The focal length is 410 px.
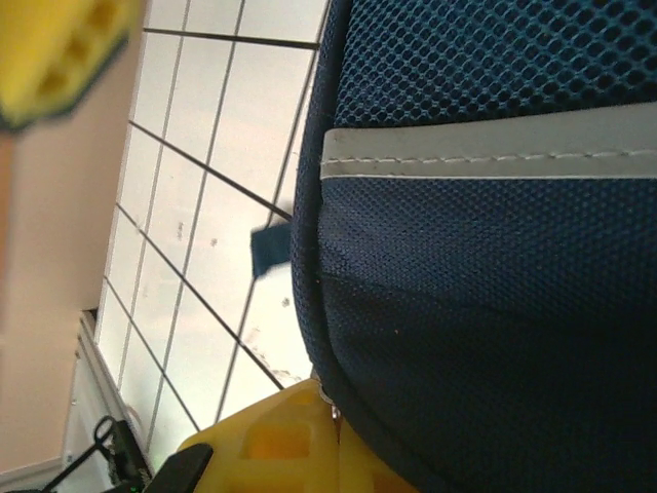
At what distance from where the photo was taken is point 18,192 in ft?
1.581

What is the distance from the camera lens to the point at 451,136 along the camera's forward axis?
0.070 meters

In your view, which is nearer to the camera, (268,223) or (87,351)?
(268,223)

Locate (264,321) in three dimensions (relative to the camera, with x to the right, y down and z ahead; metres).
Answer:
(-0.042, 0.047, 0.270)

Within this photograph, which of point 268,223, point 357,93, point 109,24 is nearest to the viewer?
point 357,93

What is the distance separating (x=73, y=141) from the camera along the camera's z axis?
0.489 meters

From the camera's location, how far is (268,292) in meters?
0.267

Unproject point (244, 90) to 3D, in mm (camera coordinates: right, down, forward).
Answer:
(-60, -115, 292)

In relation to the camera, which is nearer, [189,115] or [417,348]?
[417,348]

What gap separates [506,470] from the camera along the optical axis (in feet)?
0.182

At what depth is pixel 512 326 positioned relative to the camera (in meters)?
0.065

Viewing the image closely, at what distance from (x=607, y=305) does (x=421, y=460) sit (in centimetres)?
3.5

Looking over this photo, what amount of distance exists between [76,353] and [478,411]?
70.1 cm

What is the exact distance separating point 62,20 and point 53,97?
22 millimetres

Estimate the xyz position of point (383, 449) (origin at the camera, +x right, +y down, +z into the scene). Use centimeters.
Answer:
(0.9, 3.2, 6.5)

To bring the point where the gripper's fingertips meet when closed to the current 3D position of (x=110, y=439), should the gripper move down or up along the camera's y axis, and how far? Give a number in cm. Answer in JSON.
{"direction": "down", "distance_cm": 18.3}

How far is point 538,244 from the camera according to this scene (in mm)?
62

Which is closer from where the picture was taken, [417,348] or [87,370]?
[417,348]

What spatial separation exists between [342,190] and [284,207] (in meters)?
0.176

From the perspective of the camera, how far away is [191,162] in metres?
0.351

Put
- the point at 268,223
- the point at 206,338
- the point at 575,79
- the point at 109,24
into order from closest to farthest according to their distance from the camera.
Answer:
1. the point at 575,79
2. the point at 109,24
3. the point at 268,223
4. the point at 206,338

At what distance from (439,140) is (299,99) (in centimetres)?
19.4

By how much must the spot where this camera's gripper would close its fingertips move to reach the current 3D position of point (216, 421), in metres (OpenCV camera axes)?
(-0.089, 0.099, 0.222)

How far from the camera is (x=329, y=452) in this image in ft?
0.200

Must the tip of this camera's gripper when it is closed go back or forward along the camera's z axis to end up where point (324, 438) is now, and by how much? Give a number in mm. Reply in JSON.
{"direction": "back", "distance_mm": 28}

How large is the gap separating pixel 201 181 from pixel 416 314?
0.974 feet

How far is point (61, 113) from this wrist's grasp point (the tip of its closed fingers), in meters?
0.110
